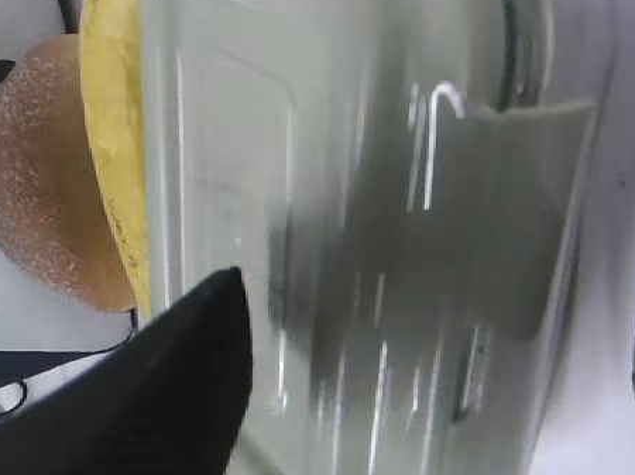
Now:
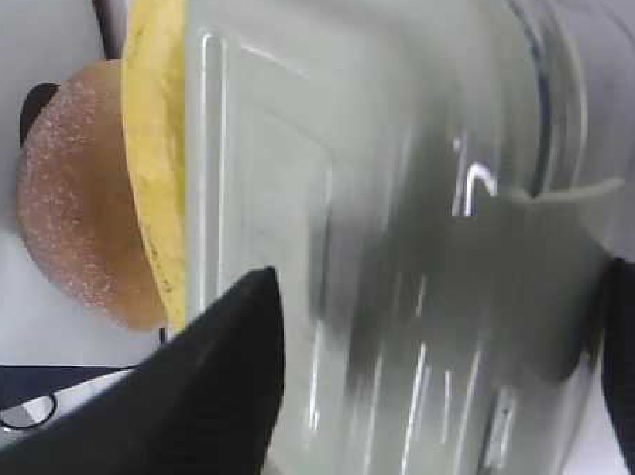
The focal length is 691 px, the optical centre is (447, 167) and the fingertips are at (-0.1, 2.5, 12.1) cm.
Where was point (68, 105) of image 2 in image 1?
[25, 79]
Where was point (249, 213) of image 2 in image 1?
[210, 169]
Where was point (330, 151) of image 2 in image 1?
[289, 88]
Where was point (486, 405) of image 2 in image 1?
[458, 348]
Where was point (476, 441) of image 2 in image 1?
[450, 386]
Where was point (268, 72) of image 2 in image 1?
[223, 10]
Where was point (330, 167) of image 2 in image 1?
[290, 105]
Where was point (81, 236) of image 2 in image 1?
[42, 213]
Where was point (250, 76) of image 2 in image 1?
[205, 18]
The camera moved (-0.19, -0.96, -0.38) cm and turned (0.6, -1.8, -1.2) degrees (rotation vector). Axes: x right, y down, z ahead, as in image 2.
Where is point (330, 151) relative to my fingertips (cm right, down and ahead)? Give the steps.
Same point in image 1: (289, 88)
Lens distortion: small
Corrected for the turn = (289, 88) rotated by (-0.6, 1.8, 1.2) degrees = (313, 93)
Parallax in y = 93 − 151 = -58 px
Pixels from centre = 93 − 167 = -74 px
Depth = (focal length × move down − pixels from centre × move ahead) ÷ parallax = (691 × (-0.96) − (-74) × (-0.38)) ÷ (-58) = (-663.36 − 28.12) ÷ (-58) = -691.48 ÷ (-58) = 11.9 cm
Right of the camera = (x − centre x) × depth ÷ focal length = (330 − 447) × 11.9 ÷ 691 = -2.0 cm
Down from the camera = (y − centre y) × depth ÷ focal length = (151 − 167) × 11.9 ÷ 691 = -0.3 cm
Offset = (right, down, depth) − fingertips = (-2.0, -0.3, 11.9) − (-0.1, 2.5, 12.1) = (-1.9, -2.8, -0.2) cm
Between the fingers? no
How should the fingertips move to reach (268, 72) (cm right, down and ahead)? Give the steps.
Same point in image 1: (223, 10)
Lens distortion: small
Corrected for the turn = (223, 10) rotated by (-0.6, 1.8, 1.2) degrees = (250, 15)
Parallax in y = 15 − 72 = -57 px
Pixels from centre = 15 − 167 = -152 px
Depth = (focal length × move down − pixels from centre × move ahead) ÷ parallax = (691 × (-0.96) − (-152) × (-0.38)) ÷ (-57) = (-663.36 − 57.76) ÷ (-57) = -721.12 ÷ (-57) = 12.7 cm
Right of the camera = (x − centre x) × depth ÷ focal length = (268 − 447) × 12.7 ÷ 691 = -3.3 cm
Down from the camera = (y − centre y) × depth ÷ focal length = (72 − 167) × 12.7 ÷ 691 = -1.7 cm
Offset = (right, down, depth) − fingertips = (-3.3, -1.7, 12.7) − (-0.1, 2.5, 12.1) = (-3.2, -4.2, 0.6) cm
Between the fingers? no
